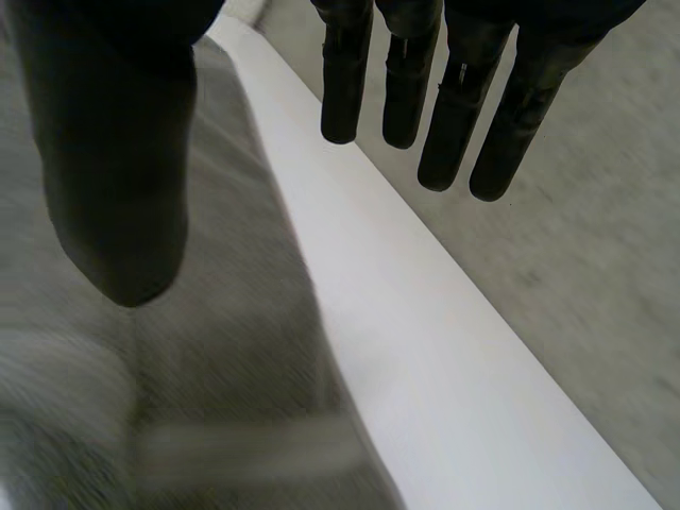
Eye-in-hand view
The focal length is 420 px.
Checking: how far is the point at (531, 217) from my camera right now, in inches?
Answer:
About 24.1 in
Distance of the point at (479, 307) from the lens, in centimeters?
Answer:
About 61.5 cm
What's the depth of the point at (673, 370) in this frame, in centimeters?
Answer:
About 52.3 cm
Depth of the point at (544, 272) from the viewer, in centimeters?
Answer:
About 60.8 cm
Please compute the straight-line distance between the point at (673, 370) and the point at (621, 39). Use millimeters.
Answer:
About 427 mm
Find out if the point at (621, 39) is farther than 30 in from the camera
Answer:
Nope
